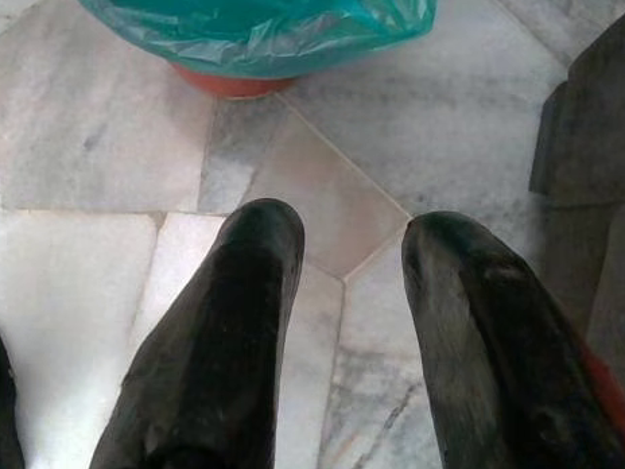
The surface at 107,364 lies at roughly 64.1 cm from the camera.
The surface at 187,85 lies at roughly 65.4 cm from the camera.
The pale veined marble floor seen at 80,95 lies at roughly 64.1 cm from the camera.
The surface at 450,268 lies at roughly 7.9 cm from the camera.
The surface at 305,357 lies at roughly 66.8 cm from the camera.
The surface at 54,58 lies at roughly 63.8 cm from the camera.
